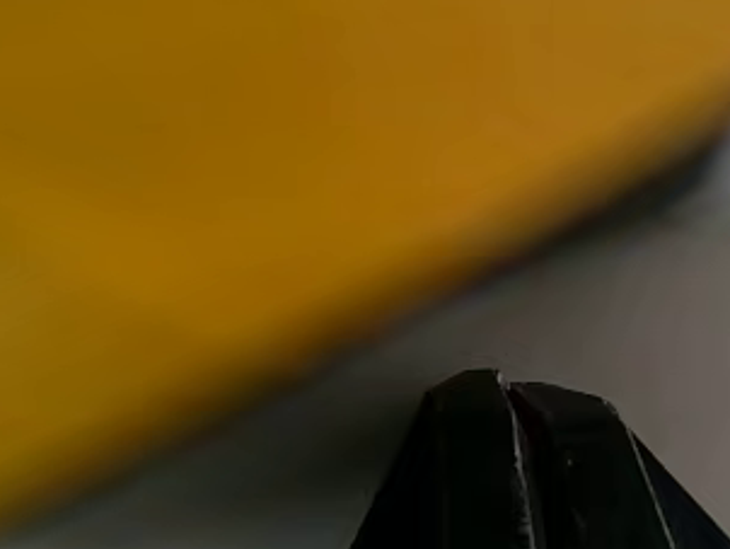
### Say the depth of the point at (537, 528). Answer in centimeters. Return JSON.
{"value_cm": 6.7}

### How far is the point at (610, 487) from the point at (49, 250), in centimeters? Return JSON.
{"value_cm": 4.4}

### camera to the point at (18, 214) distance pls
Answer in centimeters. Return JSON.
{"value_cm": 7.1}

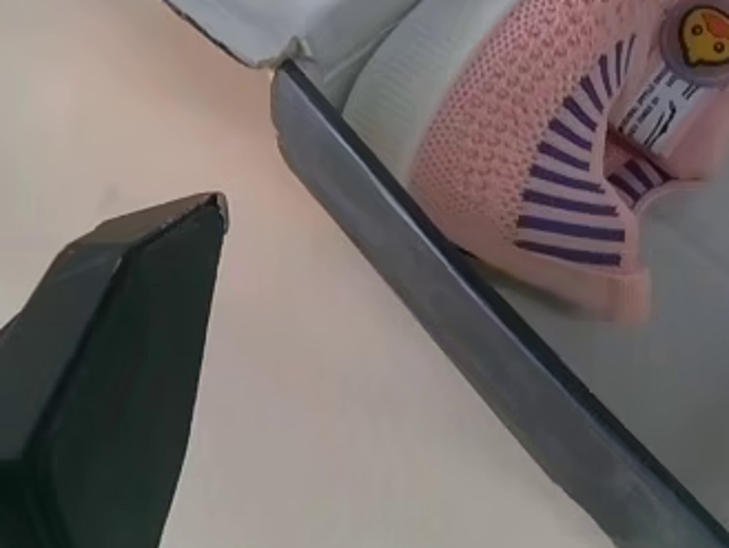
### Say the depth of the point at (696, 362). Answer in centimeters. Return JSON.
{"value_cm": 19.9}

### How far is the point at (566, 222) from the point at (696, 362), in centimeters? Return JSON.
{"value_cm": 5.2}

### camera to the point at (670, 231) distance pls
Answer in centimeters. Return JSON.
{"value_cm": 20.9}

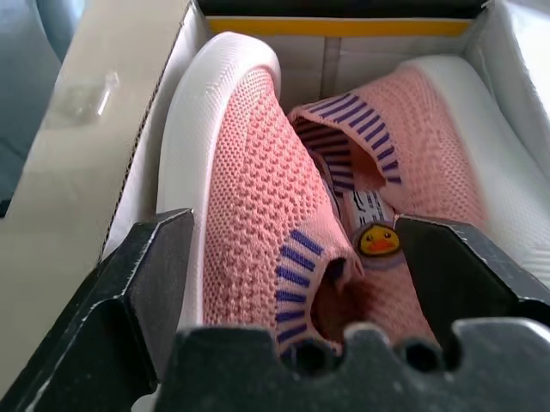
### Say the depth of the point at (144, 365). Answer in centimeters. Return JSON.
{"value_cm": 6.4}

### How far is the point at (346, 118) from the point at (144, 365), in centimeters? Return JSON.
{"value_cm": 11.5}

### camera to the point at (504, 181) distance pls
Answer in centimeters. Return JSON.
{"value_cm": 10.1}

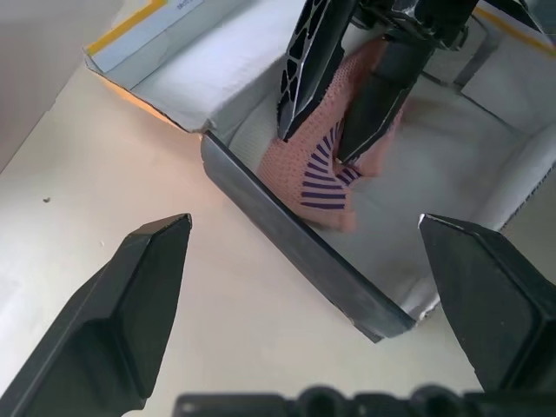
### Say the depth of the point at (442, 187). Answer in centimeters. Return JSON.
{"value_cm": 21.3}

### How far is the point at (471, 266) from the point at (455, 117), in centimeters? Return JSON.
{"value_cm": 18.5}

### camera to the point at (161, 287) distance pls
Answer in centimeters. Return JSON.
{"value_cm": 7.6}

